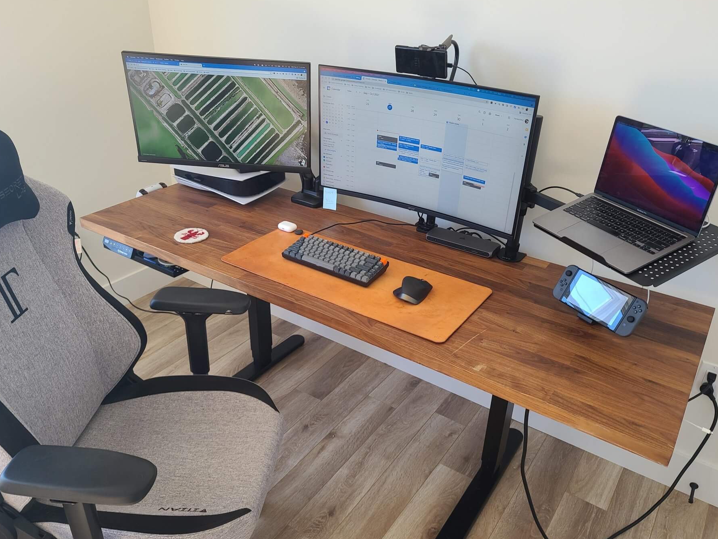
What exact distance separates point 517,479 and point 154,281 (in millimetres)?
1958

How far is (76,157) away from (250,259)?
1274 mm

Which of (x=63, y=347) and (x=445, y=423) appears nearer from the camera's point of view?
(x=63, y=347)

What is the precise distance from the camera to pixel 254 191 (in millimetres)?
2046

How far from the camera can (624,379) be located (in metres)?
1.23

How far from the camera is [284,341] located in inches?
99.6

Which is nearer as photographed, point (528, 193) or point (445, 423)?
point (528, 193)

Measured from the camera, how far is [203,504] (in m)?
1.15

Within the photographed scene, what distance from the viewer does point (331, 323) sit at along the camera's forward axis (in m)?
1.43

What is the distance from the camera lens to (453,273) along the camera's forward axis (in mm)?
1632

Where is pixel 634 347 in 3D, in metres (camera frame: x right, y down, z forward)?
(0.63, 0.18, 1.33)

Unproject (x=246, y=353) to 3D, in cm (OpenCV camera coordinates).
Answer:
(-49, 36, 250)

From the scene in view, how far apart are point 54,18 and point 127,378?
1.56 meters

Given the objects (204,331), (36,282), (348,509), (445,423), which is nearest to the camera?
(36,282)

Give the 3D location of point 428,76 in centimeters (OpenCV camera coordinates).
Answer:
(20, -55, 166)

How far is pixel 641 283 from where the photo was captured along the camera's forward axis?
1.31 metres

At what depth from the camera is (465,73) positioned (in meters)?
1.81

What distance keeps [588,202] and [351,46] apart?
97 cm

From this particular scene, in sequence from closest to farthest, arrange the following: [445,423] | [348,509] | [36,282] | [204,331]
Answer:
[36,282] → [204,331] → [348,509] → [445,423]

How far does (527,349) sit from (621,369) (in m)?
0.20

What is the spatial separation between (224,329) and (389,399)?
869 millimetres

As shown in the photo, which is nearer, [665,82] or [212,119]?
[665,82]

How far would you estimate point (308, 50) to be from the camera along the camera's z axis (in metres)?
2.13
